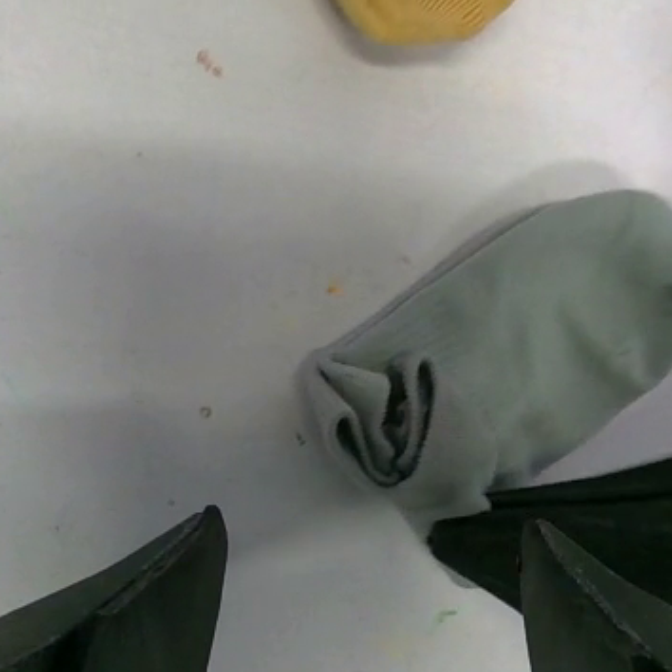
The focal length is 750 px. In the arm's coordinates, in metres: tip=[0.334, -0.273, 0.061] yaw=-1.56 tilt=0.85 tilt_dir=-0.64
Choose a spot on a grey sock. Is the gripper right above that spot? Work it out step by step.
Grey sock: at (540, 346)
Spot straight below the gripper: (268, 475)
Error right in the image ≈ 0.080 m
Error up in the image ≈ 0.030 m
Image right, in the arm's axes = (cos(yaw), sin(yaw)) = (cos(-1.56), sin(-1.56)) = (0.011, -1.000)
Image up, in the arm's axes = (-sin(yaw), cos(yaw)) = (1.000, 0.011)
Move = error right × image right + error up × image up = 0.080 × (0.011, -1.000) + 0.030 × (1.000, 0.011) = (0.031, -0.080) m
Goal = tip + move = (0.334, -0.273) + (0.031, -0.080) = (0.365, -0.353) m
Length of the move = √(0.031² + (-0.080)²) = 0.086 m
Lined up (within 0.02 m)? 0.086 ≥ 0.02, so no
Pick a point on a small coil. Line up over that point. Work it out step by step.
Small coil: at (382, 418)
Spot straight below the gripper: (268, 475)
Error right in the image ≈ 0.019 m
Error up in the image ≈ 0.017 m
Image right, in the arm's axes = (cos(yaw), sin(yaw)) = (cos(-1.56), sin(-1.56)) = (0.011, -1.000)
Image up, in the arm's axes = (-sin(yaw), cos(yaw)) = (1.000, 0.011)
Move = error right × image right + error up × image up = 0.019 × (0.011, -1.000) + 0.017 × (1.000, 0.011) = (0.017, -0.019) m
Goal = tip + move = (0.334, -0.273) + (0.017, -0.019) = (0.351, -0.292) m
Length of the move = √(0.017² + (-0.019)²) = 0.025 m
Lined up already (within 0.02 m)? 0.025 ≥ 0.02, so no
